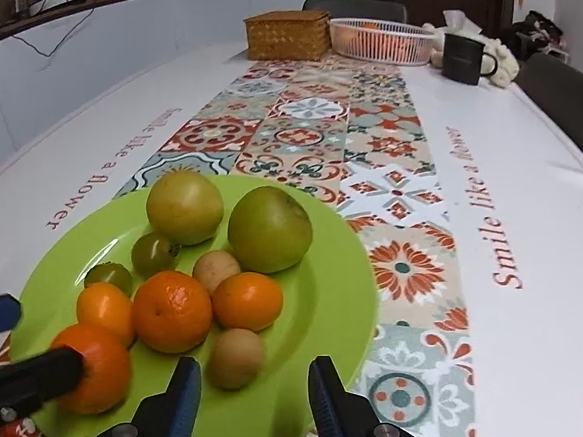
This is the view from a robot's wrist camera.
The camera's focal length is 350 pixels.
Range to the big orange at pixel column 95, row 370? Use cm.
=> It's about 13.2 centimetres away.
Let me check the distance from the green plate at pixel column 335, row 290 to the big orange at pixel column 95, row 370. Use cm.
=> 12.7 centimetres
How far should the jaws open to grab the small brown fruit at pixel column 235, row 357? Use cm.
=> Roughly 2.4 centimetres.
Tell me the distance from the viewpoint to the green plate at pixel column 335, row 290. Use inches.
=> 7.4 inches or so.
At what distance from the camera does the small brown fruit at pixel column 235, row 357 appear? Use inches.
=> Approximately 6.0 inches.
